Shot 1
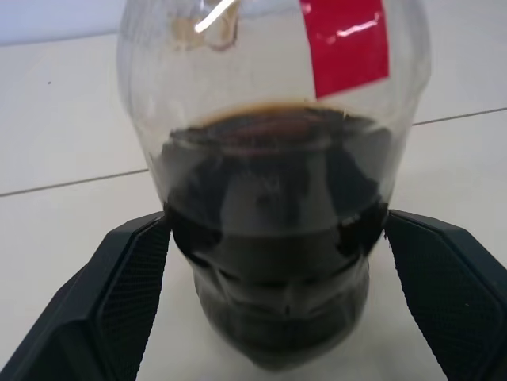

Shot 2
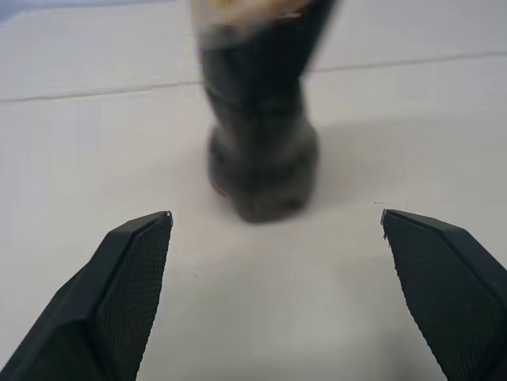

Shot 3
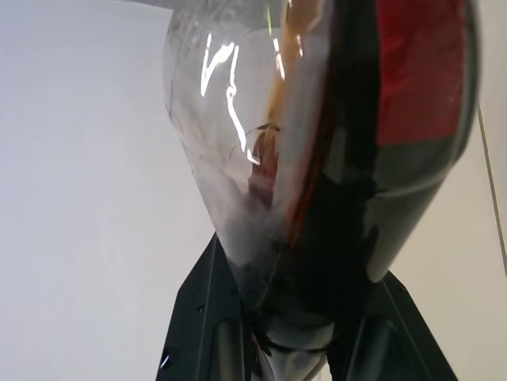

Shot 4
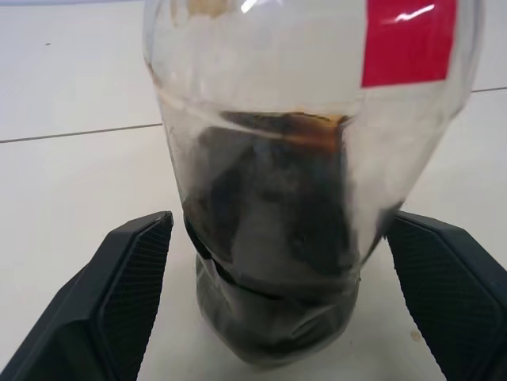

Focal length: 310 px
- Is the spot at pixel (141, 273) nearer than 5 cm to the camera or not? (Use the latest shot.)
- No
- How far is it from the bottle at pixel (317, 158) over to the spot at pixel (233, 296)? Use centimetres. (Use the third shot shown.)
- 3.3 cm
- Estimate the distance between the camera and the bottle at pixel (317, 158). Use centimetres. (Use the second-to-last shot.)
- 6.2 cm
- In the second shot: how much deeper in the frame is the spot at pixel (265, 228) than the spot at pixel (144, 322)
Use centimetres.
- 7.7 cm
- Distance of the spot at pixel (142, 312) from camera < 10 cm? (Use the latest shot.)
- Yes
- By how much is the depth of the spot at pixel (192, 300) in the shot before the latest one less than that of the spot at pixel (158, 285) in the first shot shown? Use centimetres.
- 2.1 cm
